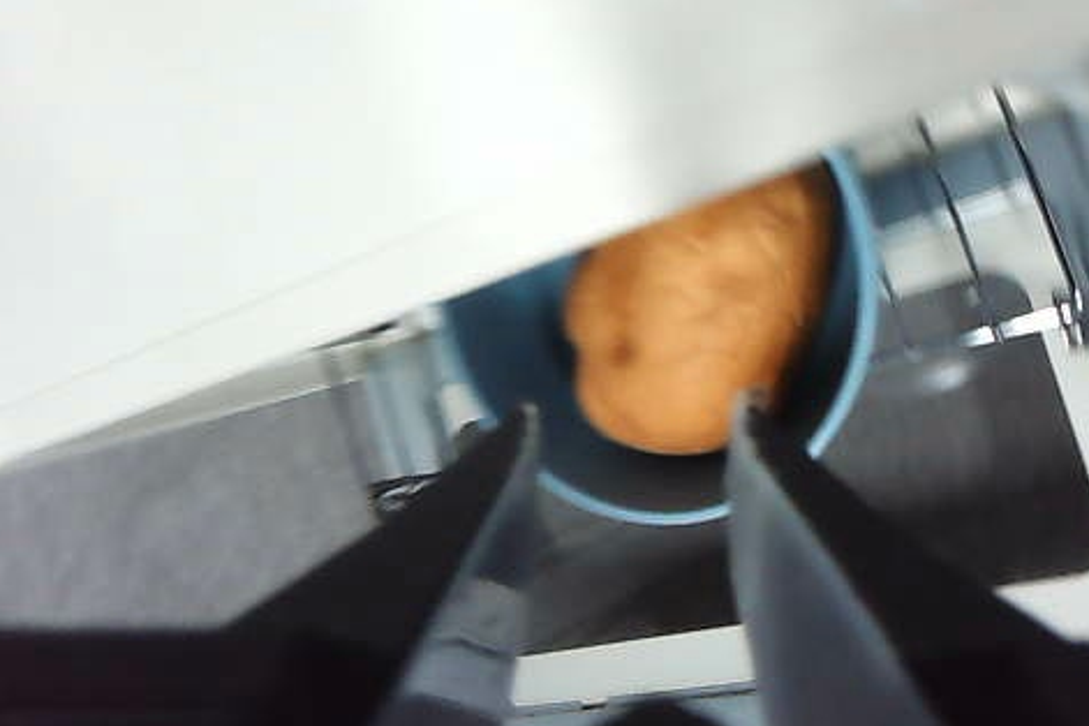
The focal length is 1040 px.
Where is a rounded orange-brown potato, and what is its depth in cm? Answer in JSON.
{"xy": [690, 308], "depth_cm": 24.4}
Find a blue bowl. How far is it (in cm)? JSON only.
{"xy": [505, 327], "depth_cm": 28.0}
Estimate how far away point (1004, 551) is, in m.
0.348
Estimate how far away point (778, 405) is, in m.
0.254
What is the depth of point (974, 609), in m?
0.085
